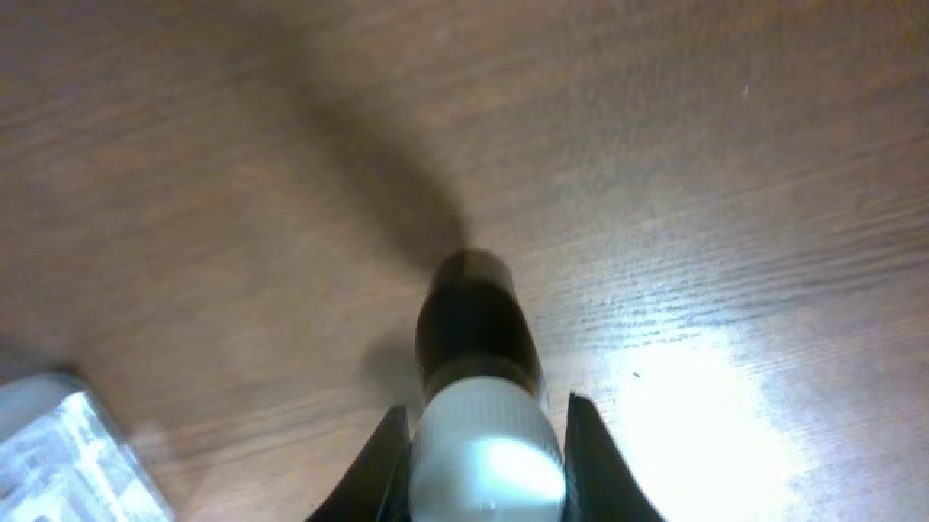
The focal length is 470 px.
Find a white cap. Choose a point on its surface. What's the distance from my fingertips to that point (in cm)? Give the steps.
Where the fingertips would meet: pixel (459, 432), depth ≈ 9.5 cm
White cap: pixel (488, 473), depth ≈ 7.4 cm
Ahead = object depth - fingertip depth = 7.4 - 9.5 = -2.1 cm
Right of the fingertips ≈ 0.5 cm
Down from the fingertips ≈ -0.1 cm
Total distance = √(ahead² + right² + down²) = √((-2.1)² + 0.5² + (-0.1)²) = 2.2 cm
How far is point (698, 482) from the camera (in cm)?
25.9
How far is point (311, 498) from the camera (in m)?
0.062
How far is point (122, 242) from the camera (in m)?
0.219
